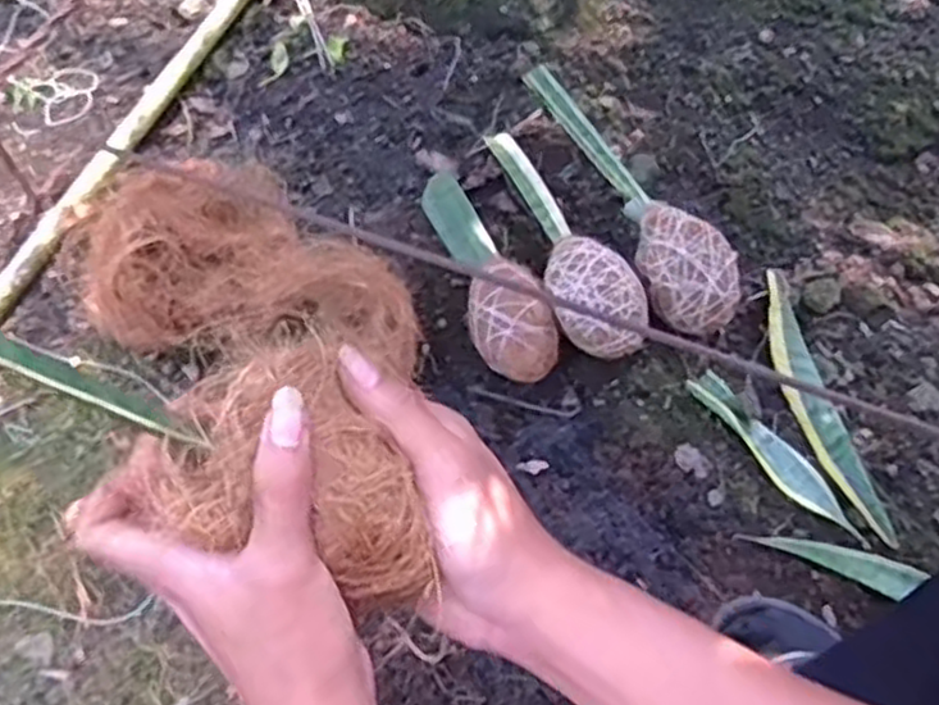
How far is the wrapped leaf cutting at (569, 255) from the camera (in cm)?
80.6
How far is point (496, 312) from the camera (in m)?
0.763
